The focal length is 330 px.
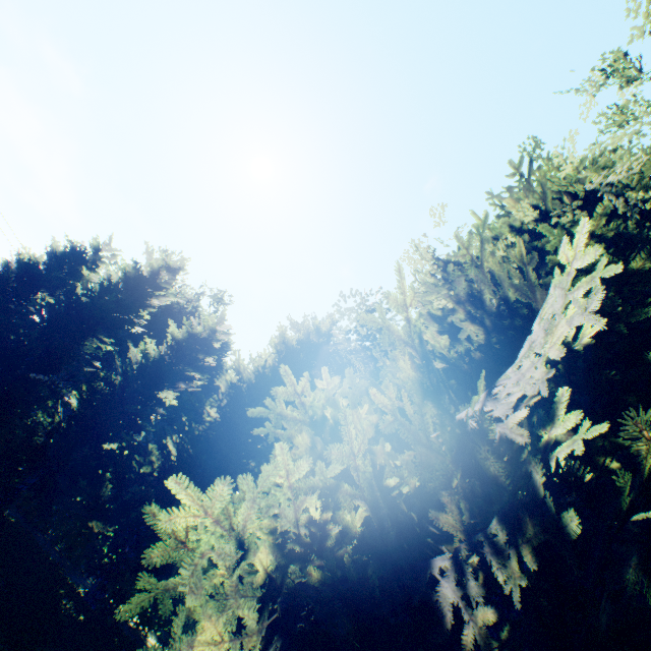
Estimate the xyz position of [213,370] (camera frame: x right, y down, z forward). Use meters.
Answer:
(-13.74, 5.53, 39.78)

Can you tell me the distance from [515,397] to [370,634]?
382 centimetres

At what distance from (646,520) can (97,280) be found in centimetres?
2503

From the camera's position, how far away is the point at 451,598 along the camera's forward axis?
10.6 ft

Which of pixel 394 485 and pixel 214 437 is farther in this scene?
pixel 214 437

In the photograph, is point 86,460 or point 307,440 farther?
point 86,460

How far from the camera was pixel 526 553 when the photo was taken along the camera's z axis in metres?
2.60

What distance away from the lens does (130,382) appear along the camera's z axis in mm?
14805

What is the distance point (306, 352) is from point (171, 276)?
33.4 feet

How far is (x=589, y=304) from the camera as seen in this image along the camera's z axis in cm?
342

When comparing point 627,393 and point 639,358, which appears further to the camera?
point 639,358

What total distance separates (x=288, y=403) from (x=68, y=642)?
9.94 m

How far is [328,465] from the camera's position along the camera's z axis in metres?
6.08

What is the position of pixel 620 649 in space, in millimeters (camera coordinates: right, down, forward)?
(2619, 2871, 2885)

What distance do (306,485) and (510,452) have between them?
2.95 metres

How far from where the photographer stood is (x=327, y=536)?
12.4ft

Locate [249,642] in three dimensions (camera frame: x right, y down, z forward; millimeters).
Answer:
(-808, 3377, 3469)

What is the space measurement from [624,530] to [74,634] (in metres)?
13.0

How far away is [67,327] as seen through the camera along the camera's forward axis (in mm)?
15984

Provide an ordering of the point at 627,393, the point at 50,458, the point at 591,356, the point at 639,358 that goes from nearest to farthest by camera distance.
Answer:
1. the point at 627,393
2. the point at 591,356
3. the point at 639,358
4. the point at 50,458

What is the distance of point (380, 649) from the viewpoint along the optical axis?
10.5 feet

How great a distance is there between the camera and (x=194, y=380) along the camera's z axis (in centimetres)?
1759

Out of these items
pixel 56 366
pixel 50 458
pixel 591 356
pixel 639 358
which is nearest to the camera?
pixel 591 356
